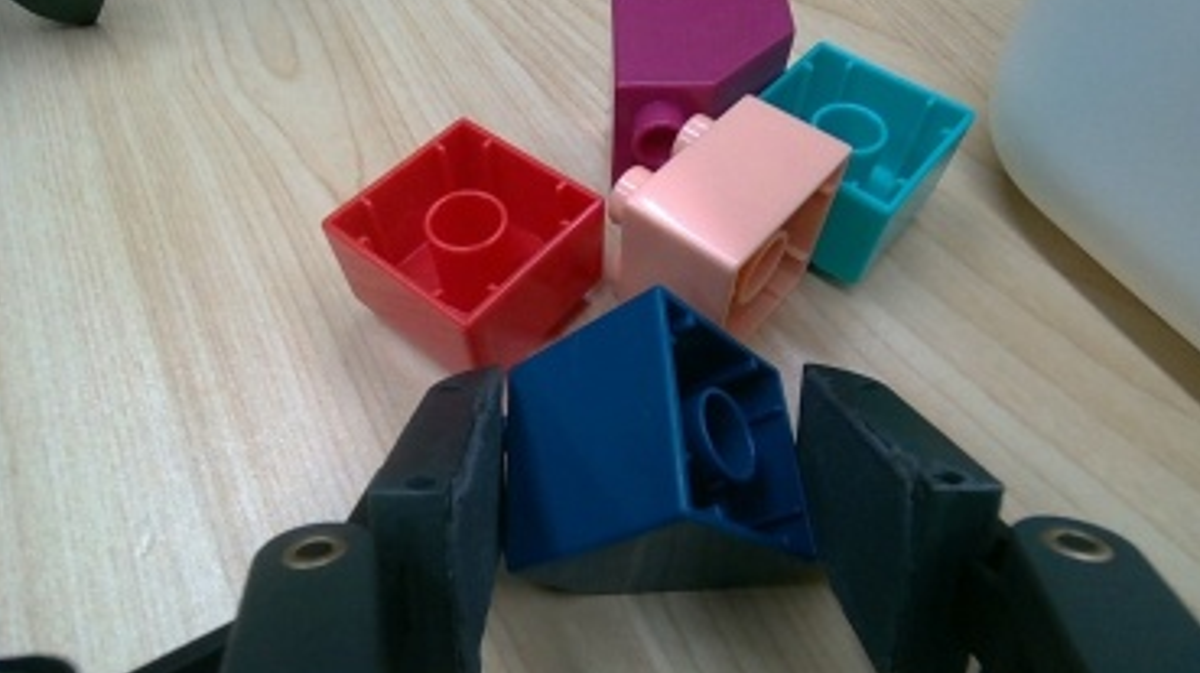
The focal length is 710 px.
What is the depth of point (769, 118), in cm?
10.7
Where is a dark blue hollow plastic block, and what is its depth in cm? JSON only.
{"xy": [655, 447], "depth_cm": 7.0}
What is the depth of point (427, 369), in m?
0.121
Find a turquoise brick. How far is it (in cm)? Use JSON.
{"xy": [869, 157], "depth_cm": 11.8}
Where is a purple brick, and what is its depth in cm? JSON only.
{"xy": [694, 56], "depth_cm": 11.6}
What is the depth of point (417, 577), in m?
0.066
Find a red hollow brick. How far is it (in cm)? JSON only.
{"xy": [466, 238], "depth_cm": 11.6}
